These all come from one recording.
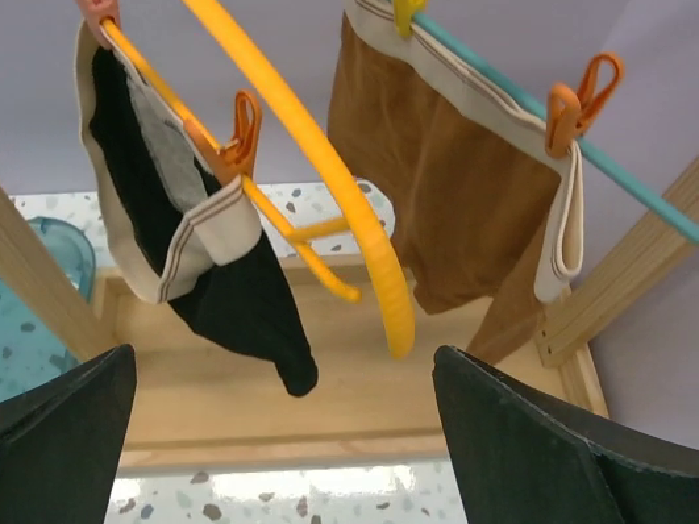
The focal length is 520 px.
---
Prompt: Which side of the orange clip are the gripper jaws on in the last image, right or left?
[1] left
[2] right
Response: [1] left

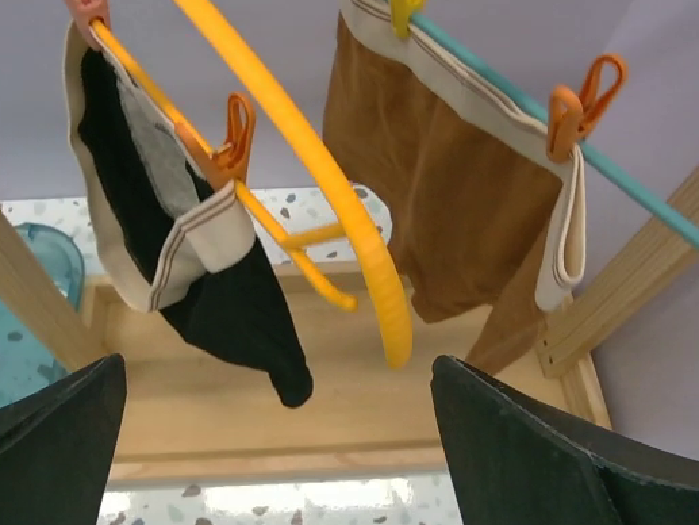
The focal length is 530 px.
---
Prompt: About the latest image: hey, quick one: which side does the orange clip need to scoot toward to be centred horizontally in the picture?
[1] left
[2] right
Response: [1] left

